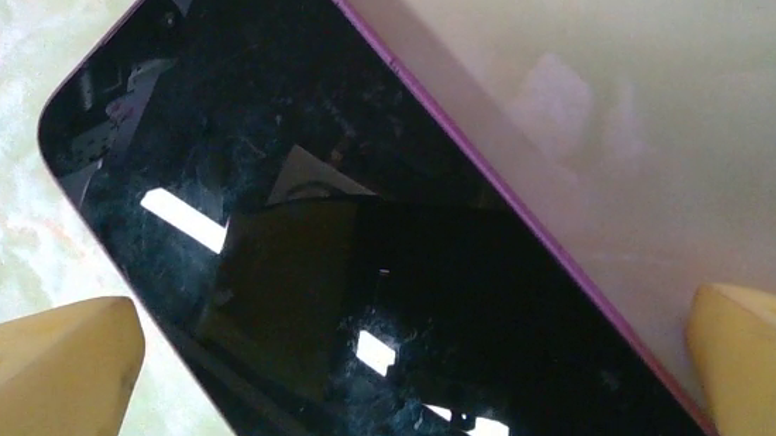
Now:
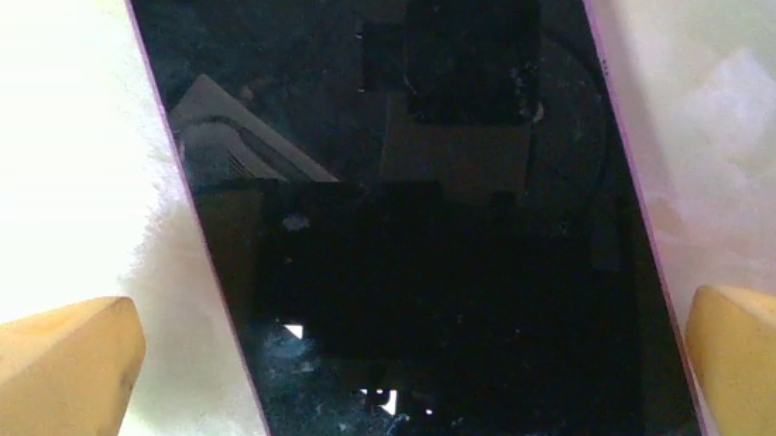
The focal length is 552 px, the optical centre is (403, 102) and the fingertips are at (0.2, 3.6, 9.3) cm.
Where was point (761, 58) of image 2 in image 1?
[565, 63]
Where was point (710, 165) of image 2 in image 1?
[541, 170]
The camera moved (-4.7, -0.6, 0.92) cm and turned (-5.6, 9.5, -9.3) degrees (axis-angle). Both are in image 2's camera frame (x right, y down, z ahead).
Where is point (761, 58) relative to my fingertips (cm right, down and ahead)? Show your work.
Same point in image 1: (565, 63)
Lens distortion: small
Corrected for the turn = (565, 63) rotated by (5.6, -9.5, 9.3) degrees = (479, 30)
Disparity in x = 479 - 761 = -282 px
Pixels from centre = 479 - 403 = 76 px
Depth = (focal length × move right - pixels from centre × move ahead) / disparity = (552 × (-4.7) - 76 × 0.92) / (-282) = (-2594.4 - 69.92) / (-282) = -2664.32 / (-282) = 9.4 cm
Right of the camera = (x - centre x) × depth / focal length = (761 - 403) × 9.4 / 552 = 6.1 cm
Down from the camera = (y - centre y) × depth / focal length = (58 - 102) × 9.4 / 552 = -0.7 cm
From the fingertips = (right, down, depth) - fingertips = (6.1, -0.7, 9.4) - (0.2, 3.6, 9.3) = (5.9, -4.3, 0.1) cm
Between the fingers? no
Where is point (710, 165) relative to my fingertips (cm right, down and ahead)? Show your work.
Same point in image 1: (541, 170)
Lens distortion: small
Corrected for the turn = (541, 170) rotated by (5.6, -9.5, 9.3) degrees = (438, 128)
Disparity in x = 438 - 710 = -272 px
Pixels from centre = 438 - 403 = 35 px
Depth = (focal length × move right - pixels from centre × move ahead) / disparity = (552 × (-4.7) - 35 × 0.92) / (-272) = (-2594.4 - 32.2) / (-272) = -2626.6 / (-272) = 9.7 cm
Right of the camera = (x - centre x) × depth / focal length = (710 - 403) × 9.7 / 552 = 5.4 cm
Down from the camera = (y - centre y) × depth / focal length = (165 - 102) × 9.7 / 552 = 1.1 cm
From the fingertips = (right, down, depth) - fingertips = (5.4, 1.1, 9.7) - (0.2, 3.6, 9.3) = (5.2, -2.5, 0.4) cm
Between the fingers? no
